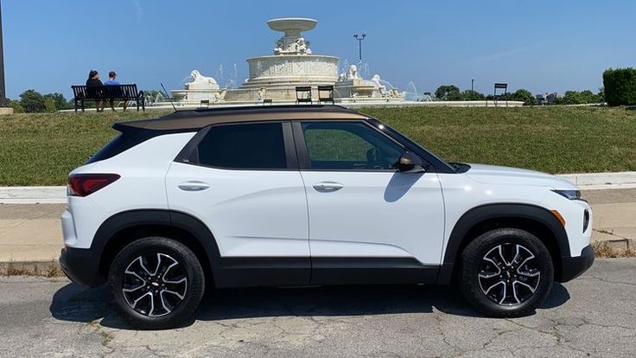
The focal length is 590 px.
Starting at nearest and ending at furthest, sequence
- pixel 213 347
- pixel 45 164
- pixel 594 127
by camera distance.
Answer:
1. pixel 213 347
2. pixel 45 164
3. pixel 594 127

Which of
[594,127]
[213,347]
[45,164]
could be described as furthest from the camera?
[594,127]

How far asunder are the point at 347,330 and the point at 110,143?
2462 millimetres

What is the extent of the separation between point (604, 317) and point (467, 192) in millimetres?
1555

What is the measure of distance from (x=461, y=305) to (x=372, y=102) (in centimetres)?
2191

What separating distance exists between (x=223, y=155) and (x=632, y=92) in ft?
72.7

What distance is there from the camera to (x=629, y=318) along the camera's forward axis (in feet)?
15.7

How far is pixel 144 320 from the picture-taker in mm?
4664

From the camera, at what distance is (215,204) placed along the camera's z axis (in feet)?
15.0

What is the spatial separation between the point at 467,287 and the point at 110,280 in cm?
284

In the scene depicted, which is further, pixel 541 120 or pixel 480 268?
pixel 541 120

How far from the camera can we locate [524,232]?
473cm

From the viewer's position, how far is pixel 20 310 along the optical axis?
533cm

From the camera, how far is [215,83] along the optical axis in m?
33.5

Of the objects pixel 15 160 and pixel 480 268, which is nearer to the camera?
pixel 480 268

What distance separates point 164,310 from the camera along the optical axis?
4684 mm

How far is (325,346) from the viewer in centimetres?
434

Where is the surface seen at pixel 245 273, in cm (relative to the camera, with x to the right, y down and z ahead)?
(-56, 74, 462)

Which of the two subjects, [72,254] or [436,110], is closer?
[72,254]

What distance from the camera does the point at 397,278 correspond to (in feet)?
15.4

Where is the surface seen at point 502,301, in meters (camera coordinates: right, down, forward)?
(1.50, 0.99, 4.82)

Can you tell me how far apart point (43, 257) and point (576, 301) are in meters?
5.56

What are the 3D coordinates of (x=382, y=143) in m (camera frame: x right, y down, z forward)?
(0.53, -0.29, 4.86)
